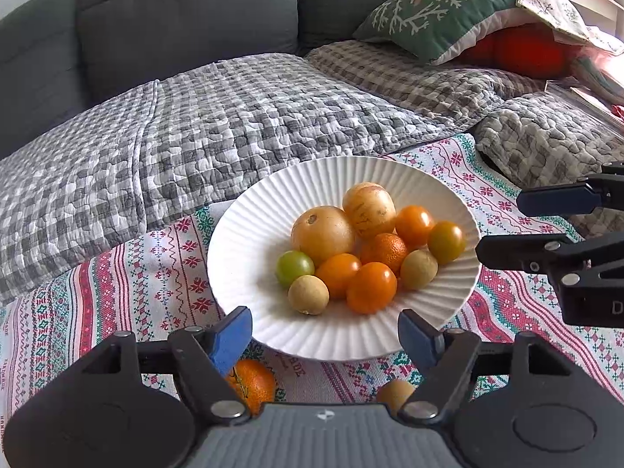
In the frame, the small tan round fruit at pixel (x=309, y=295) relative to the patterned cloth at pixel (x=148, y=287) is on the right.
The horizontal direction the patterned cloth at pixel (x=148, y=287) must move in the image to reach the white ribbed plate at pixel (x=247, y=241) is right.
